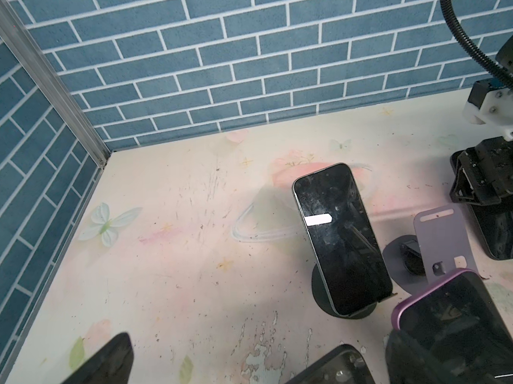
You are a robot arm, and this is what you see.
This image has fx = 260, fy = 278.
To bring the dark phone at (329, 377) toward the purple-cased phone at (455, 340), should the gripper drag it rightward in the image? Yes.
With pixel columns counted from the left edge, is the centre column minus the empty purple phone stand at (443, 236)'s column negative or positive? Negative.
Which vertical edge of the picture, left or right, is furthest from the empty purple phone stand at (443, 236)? Left.
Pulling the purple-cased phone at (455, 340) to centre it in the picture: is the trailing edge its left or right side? Right.
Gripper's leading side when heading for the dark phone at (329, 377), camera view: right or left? Right.
